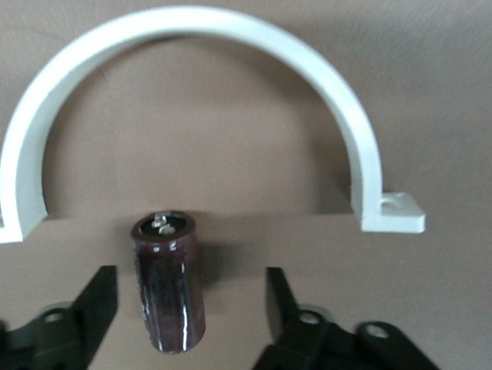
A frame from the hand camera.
will need to grip the dark brown cylindrical capacitor, how wide is it
Answer in centimetres.
2.8 cm

What is the real-world size of the dark brown cylindrical capacitor at its longest in centimetres?
6.4 cm

